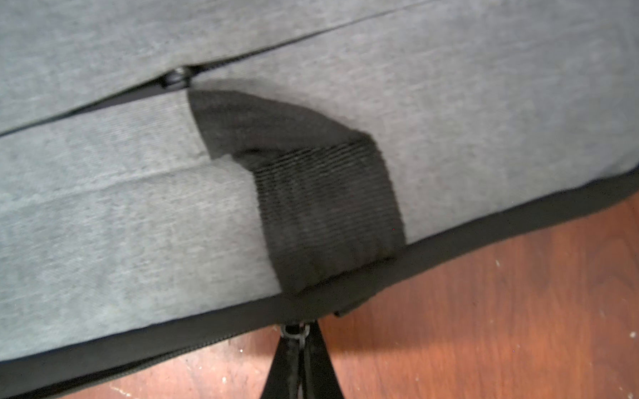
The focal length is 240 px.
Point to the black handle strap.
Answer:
[324,199]

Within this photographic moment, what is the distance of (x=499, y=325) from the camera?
0.387 ft

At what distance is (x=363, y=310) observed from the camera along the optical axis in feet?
0.37

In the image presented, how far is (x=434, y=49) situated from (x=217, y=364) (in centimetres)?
14.5

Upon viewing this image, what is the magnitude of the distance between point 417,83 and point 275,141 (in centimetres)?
5.0

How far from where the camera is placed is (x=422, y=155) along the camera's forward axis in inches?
3.22

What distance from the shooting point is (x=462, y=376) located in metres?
0.12

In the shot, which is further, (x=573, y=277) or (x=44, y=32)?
(x=573, y=277)

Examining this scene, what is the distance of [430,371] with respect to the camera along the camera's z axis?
0.12 meters

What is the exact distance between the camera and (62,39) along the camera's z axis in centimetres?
6.8

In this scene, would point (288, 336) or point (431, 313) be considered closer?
point (288, 336)

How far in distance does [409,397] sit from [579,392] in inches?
3.20

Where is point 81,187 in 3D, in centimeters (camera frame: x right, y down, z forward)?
(-7.6, -0.4, 7.3)

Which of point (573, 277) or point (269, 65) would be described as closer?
point (269, 65)

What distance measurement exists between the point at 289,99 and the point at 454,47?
56 millimetres

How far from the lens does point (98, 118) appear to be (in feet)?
0.23

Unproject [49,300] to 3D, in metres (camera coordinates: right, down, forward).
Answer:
(-0.090, 0.031, 0.075)

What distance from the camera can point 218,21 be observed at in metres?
0.07
